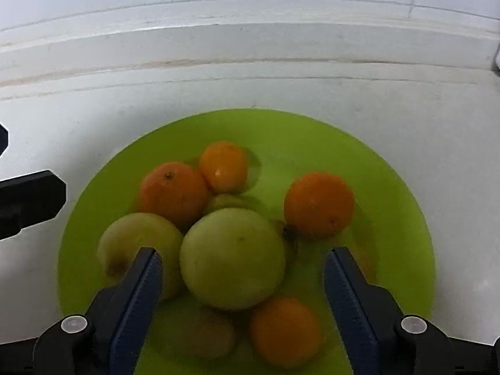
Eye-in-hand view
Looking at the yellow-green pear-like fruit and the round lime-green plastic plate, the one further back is the round lime-green plastic plate.
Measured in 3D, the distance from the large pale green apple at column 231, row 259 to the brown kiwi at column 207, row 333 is 4.1 cm.
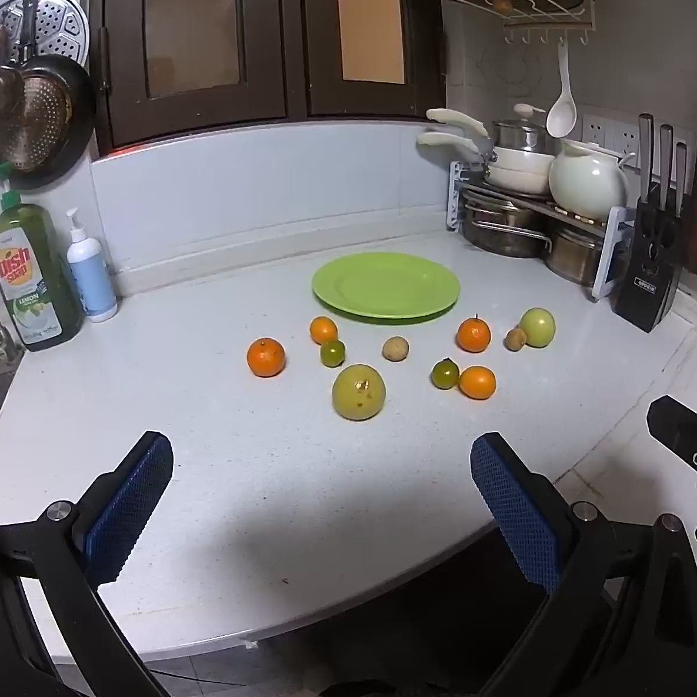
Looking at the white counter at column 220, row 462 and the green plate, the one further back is the green plate.
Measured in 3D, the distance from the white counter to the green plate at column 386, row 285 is 36.5 cm.
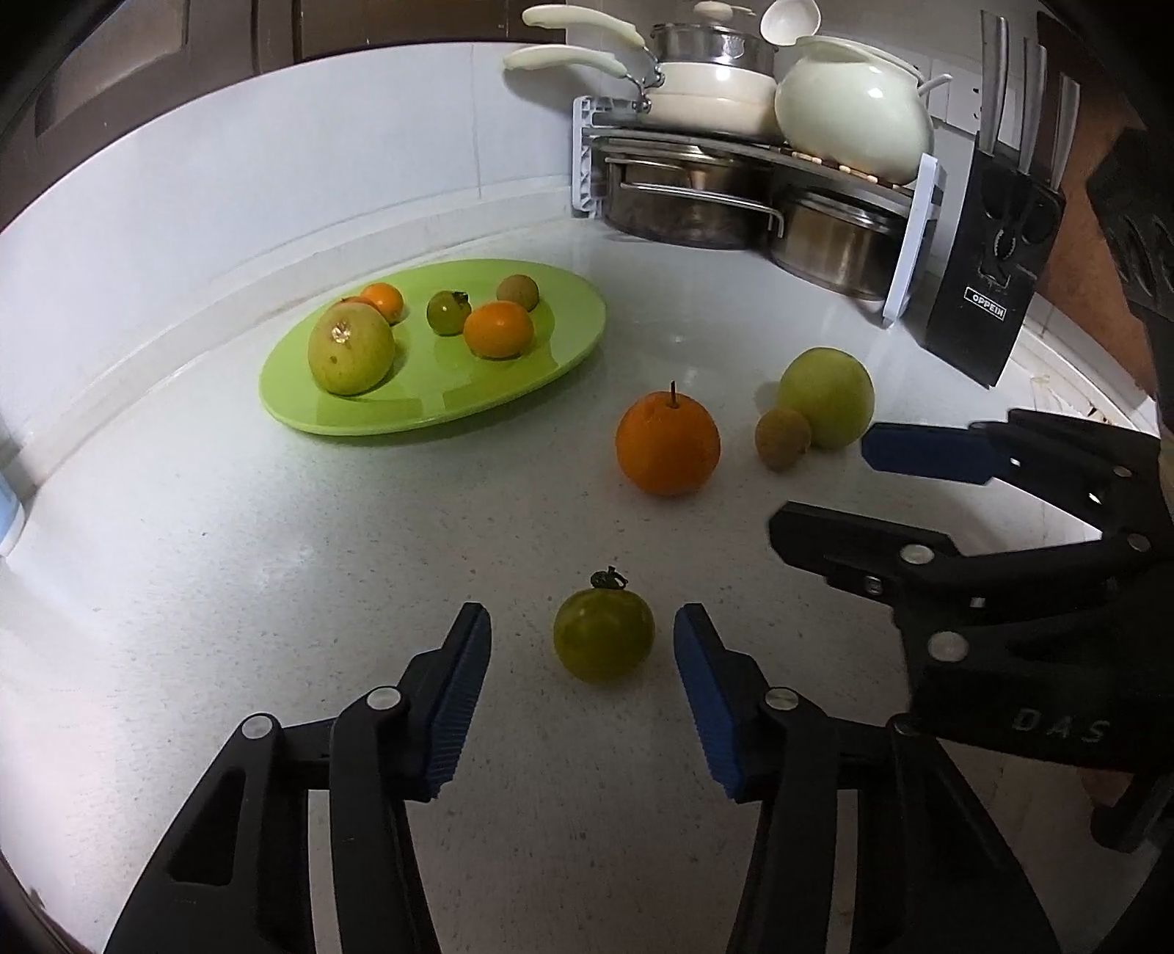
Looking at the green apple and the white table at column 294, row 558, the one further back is the green apple.
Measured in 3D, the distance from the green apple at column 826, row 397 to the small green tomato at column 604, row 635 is 14.6 cm.
